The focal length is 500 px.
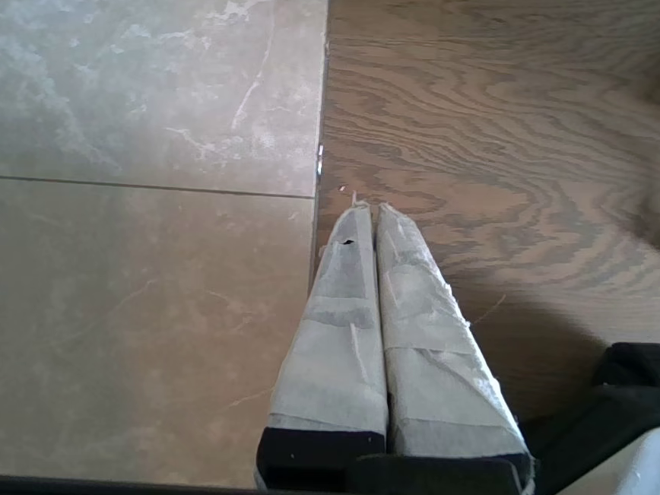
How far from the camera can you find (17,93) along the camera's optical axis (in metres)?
0.579

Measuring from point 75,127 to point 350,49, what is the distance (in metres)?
0.343

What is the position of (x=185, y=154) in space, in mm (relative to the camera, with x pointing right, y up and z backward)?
(-172, 111, -577)

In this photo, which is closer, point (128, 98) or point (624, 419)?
point (624, 419)

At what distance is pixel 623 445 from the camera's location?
344 millimetres

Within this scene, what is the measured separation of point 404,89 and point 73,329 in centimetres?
49.6

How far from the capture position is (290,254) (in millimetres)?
583

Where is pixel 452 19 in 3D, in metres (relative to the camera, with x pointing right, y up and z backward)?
(0.144, 0.267, -0.563)

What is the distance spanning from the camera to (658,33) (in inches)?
21.94

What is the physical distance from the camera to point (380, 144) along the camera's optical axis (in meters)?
0.576

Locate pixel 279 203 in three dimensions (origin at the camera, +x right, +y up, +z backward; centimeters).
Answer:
(-5.9, 5.3, -58.0)

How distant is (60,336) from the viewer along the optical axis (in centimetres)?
59.5

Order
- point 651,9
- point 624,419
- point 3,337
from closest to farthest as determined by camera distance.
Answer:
point 624,419 → point 651,9 → point 3,337

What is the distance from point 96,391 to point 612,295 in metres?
0.639

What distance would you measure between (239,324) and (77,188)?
25.6 cm

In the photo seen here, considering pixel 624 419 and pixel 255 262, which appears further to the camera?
pixel 255 262

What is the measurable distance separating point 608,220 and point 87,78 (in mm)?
645

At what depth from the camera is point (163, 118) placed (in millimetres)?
576

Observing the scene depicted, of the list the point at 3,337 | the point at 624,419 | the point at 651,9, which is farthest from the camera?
the point at 3,337

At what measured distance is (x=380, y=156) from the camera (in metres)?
0.577

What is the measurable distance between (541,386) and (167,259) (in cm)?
48.0

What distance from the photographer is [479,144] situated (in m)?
0.573
